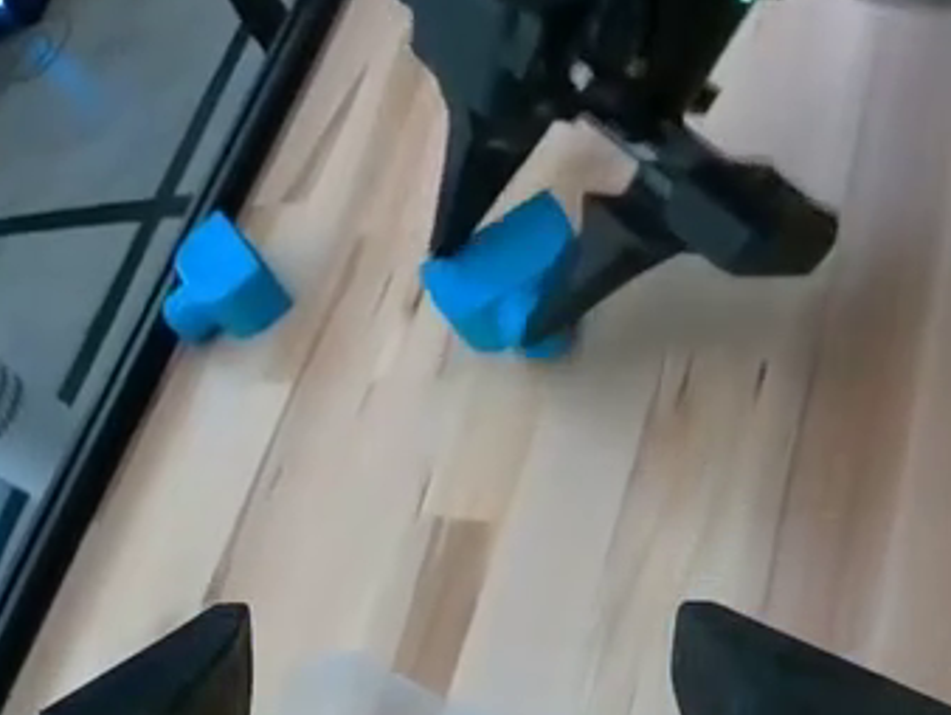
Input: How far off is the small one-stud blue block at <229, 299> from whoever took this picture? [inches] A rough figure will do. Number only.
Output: 18
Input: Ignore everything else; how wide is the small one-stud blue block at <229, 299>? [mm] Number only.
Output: 60
